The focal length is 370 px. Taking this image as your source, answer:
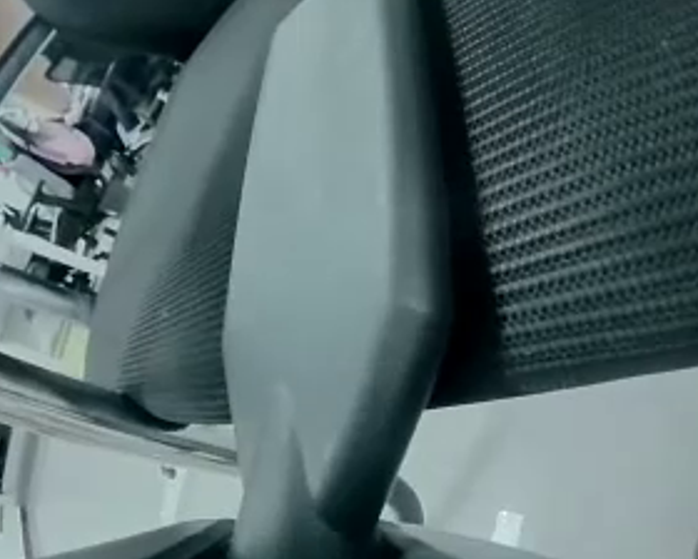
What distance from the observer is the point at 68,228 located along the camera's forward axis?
1808 mm

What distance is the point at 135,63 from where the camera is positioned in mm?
2031

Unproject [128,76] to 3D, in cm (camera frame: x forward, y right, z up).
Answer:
(200.7, -129.7, 128.9)

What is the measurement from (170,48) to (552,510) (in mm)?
752

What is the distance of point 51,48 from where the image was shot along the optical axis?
6.291ft

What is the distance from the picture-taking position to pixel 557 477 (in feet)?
1.32

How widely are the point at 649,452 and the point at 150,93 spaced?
2793mm

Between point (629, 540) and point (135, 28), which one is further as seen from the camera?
point (135, 28)

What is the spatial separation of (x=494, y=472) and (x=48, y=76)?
308.1cm

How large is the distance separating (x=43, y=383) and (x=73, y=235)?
218.1 centimetres

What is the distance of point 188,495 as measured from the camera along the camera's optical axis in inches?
34.86

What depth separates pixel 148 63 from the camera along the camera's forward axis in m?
2.09

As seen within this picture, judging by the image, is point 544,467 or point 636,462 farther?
point 544,467

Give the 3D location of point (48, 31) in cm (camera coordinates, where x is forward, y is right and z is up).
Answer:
(35.6, -35.6, 32.6)

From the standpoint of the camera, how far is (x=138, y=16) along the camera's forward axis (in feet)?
1.24

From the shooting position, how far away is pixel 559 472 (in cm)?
40.5
